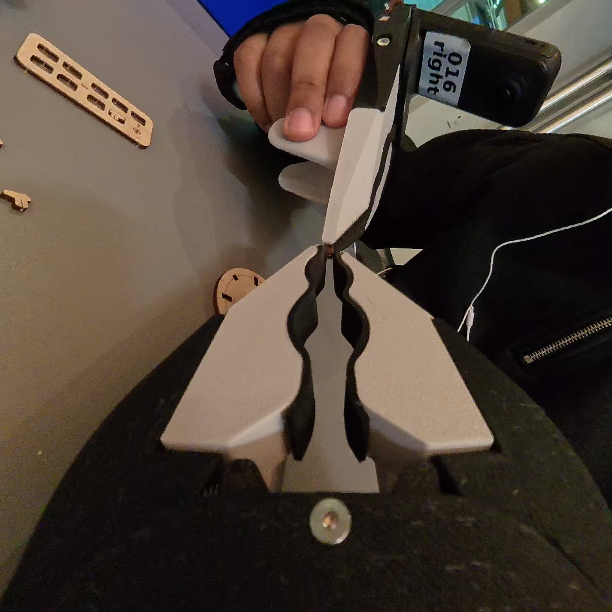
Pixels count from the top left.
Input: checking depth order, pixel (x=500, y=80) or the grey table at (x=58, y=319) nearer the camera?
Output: The grey table at (x=58, y=319)
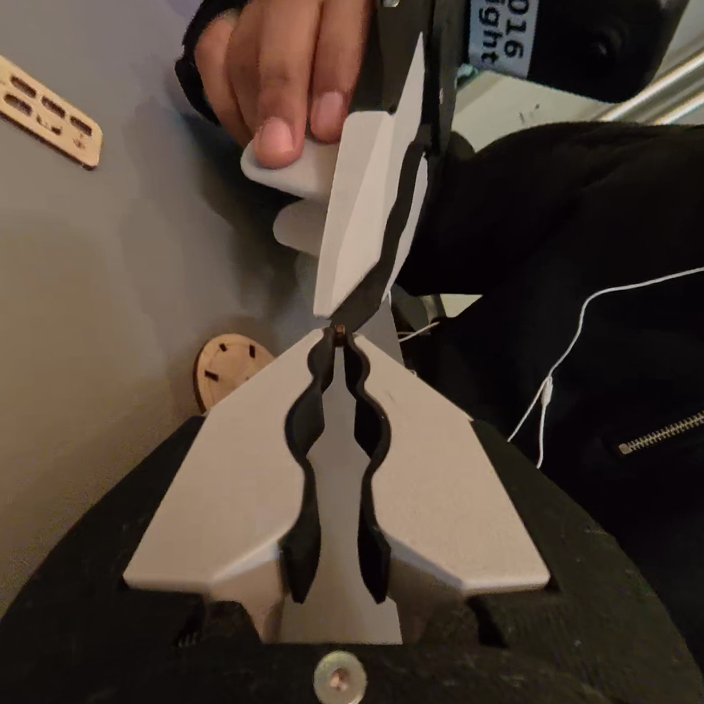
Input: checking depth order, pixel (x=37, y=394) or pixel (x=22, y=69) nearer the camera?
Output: Pixel (x=37, y=394)
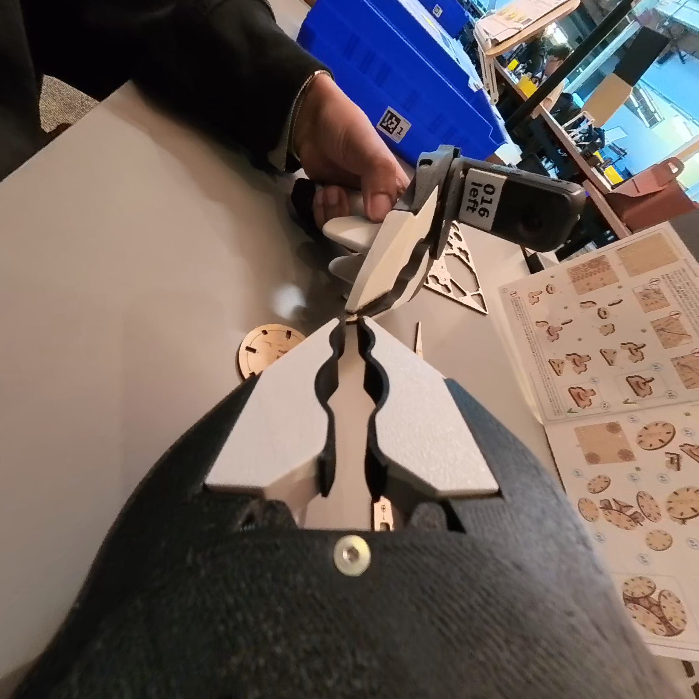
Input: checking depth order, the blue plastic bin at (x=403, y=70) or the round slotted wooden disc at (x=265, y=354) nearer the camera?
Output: The round slotted wooden disc
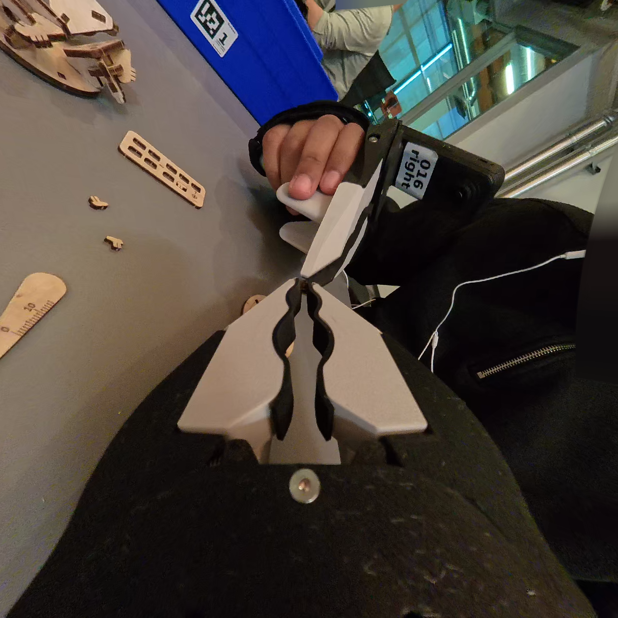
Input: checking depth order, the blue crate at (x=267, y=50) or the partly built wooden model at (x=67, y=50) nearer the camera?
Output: The partly built wooden model
